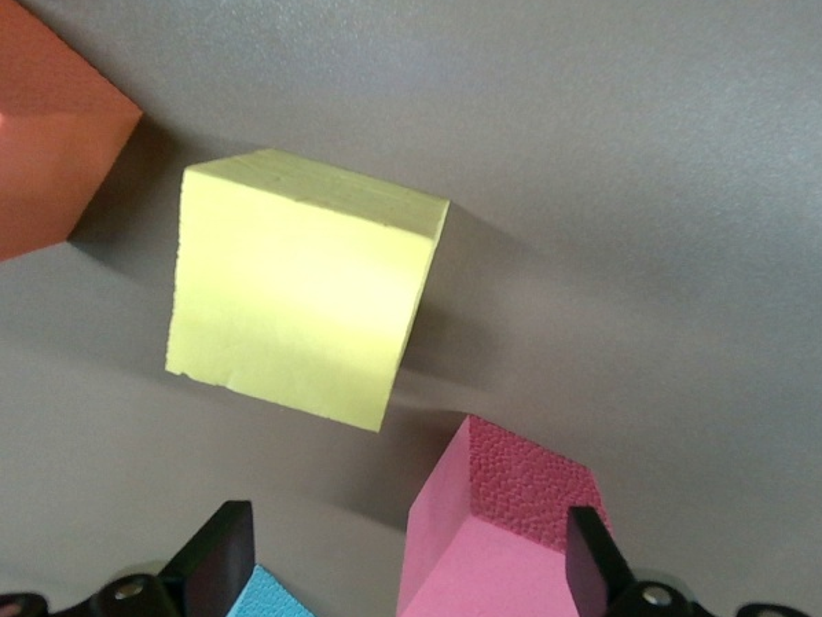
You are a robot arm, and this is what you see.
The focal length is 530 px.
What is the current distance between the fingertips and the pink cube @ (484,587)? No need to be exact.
4 centimeters.
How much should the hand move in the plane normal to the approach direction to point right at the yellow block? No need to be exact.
2 centimeters to the left, 8 centimeters up.
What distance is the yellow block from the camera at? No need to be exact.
13 centimeters.
